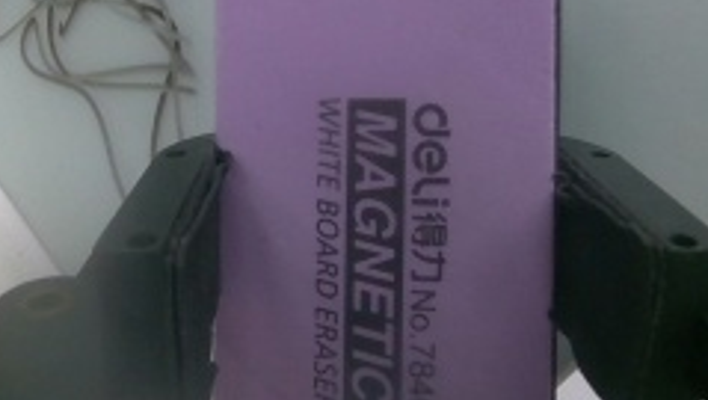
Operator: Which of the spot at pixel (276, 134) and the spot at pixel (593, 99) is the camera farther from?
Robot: The spot at pixel (593, 99)
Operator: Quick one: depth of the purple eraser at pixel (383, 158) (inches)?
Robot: Approx. 3.2 in
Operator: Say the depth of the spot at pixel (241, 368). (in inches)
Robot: Approx. 3.3 in
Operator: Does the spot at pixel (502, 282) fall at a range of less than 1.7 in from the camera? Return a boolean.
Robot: False
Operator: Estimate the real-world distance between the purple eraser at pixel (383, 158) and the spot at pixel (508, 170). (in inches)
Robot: Approx. 0.6 in
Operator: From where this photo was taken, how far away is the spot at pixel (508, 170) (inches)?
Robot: Approx. 3.1 in
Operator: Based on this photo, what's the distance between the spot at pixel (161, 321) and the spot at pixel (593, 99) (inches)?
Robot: Approx. 3.1 in
